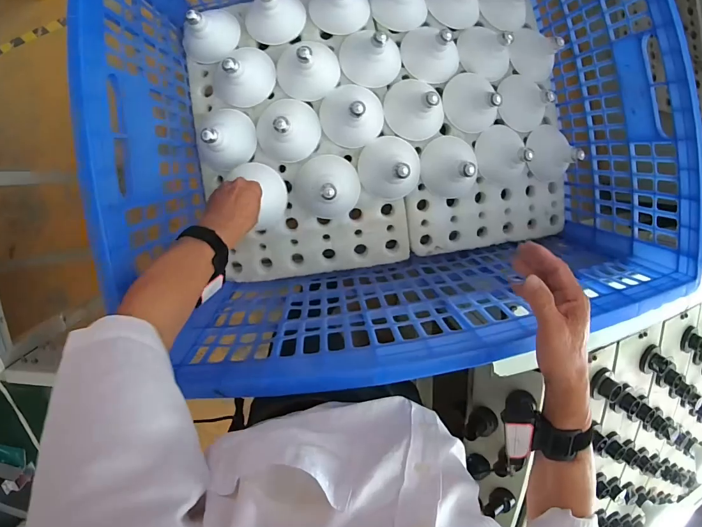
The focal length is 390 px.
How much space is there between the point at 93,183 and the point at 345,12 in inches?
21.17

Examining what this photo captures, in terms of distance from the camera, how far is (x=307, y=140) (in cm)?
68.2

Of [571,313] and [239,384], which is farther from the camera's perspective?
[239,384]

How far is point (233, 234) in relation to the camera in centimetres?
49.5

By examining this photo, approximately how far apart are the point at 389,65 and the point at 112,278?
23.28 inches

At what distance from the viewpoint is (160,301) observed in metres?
0.343

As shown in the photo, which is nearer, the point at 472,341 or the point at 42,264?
the point at 472,341

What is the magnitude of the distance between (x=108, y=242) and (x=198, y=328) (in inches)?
9.26

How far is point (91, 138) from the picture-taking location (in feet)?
1.091

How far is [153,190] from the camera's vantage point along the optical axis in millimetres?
476

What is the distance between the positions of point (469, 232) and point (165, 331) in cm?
62.1

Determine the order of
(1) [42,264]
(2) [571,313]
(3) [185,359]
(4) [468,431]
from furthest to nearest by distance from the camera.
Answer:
(1) [42,264] > (4) [468,431] > (3) [185,359] > (2) [571,313]

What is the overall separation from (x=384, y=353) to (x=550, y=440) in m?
0.211

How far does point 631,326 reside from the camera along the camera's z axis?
24.43 inches

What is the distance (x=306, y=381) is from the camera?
40.7 centimetres

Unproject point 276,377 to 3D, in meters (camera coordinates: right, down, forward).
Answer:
(-0.080, 0.127, 0.415)

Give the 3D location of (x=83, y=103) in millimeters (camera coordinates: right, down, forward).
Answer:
(-278, -167, 317)

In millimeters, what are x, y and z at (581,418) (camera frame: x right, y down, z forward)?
(229, 153, 316)

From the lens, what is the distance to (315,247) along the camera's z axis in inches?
29.74

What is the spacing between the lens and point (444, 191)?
29.13 inches

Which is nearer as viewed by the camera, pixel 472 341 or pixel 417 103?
pixel 472 341

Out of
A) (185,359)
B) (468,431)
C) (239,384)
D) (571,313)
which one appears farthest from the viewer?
(468,431)

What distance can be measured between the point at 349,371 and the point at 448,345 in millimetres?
114
